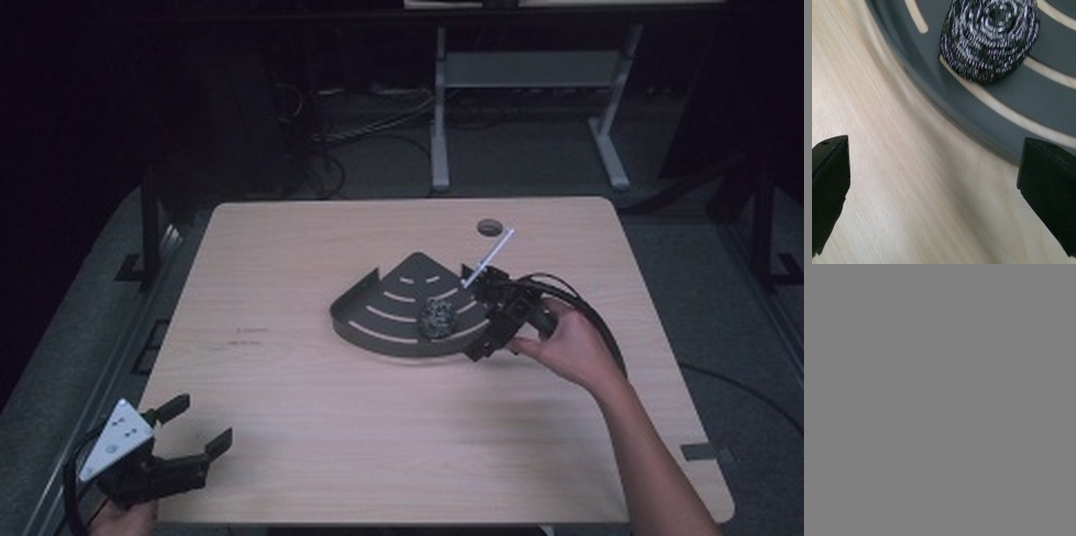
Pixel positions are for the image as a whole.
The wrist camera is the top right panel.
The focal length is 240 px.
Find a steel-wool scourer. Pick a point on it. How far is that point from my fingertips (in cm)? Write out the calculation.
Where the fingertips would meet: at (929, 145), depth ≈ 11.2 cm
Steel-wool scourer: at (988, 41), depth ≈ 14.0 cm
Forward = object depth - fingertip depth = 14.0 - 11.2 = 2.8 cm
Right of the fingertips ≈ 3.7 cm
Down from the fingertips ≈ -6.0 cm
Total distance = √(forward² + right² + down²) = √(2.8² + 3.7² + (-6.0)²) = 7.6 cm
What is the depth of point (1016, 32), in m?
0.138
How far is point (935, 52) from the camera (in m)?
0.182
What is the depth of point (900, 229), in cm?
17.4
